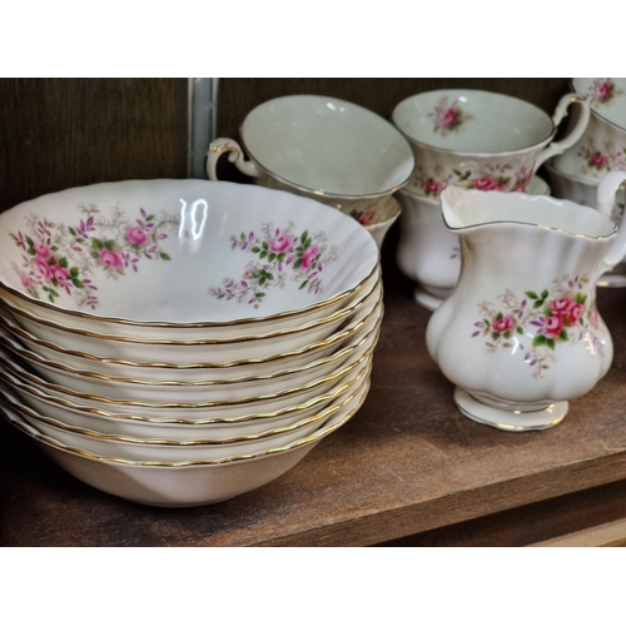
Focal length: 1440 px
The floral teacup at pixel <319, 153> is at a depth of 75.7 centimetres.
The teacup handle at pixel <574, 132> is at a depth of 76.6 centimetres.
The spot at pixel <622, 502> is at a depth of 72.7 centimetres.
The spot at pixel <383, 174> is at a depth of 73.8 centimetres.
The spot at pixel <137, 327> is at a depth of 55.0 centimetres.
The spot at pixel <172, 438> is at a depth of 56.4 centimetres.
